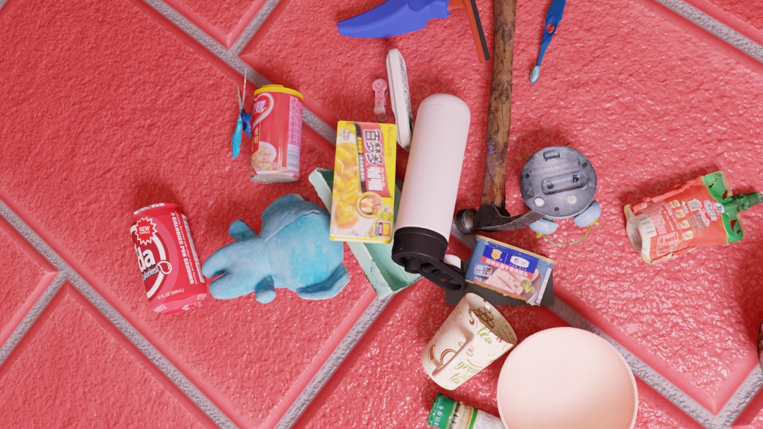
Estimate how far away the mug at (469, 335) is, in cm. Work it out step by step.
Opposite edges: (430, 378), (498, 310)
Physical size parallel to the image plane: about 11.2 cm
Apparent size = sqrt((498 - 430)^2 + (378 - 310)^2) = 96 px
Focal length: about 550 px
Depth = focal length * physical size / apparent size = 550 * 11.2 / 96 = 64.2 cm
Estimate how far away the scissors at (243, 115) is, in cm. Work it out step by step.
Opposite edges: (245, 69), (235, 157)
Physical size parallel to the image plane: about 12.2 cm
Apparent size = sqrt((245 - 235)^2 + (157 - 69)^2) = 89 px
Depth = focal length * physical size / apparent size = 550 * 12.2 / 89 = 75.4 cm
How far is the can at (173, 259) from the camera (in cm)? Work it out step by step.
Opposite edges: (154, 203), (183, 311)
Physical size parallel to the image plane: about 15.2 cm
Apparent size = sqrt((183 - 154)^2 + (311 - 203)^2) = 112 px
Depth = focal length * physical size / apparent size = 550 * 15.2 / 112 = 74.6 cm
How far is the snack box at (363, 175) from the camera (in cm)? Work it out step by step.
Opposite edges: (368, 122), (360, 242)
Physical size parallel to the image plane: about 14.8 cm
Apparent size = sqrt((368 - 360)^2 + (242 - 122)^2) = 120 px
Depth = focal length * physical size / apparent size = 550 * 14.8 / 120 = 67.8 cm
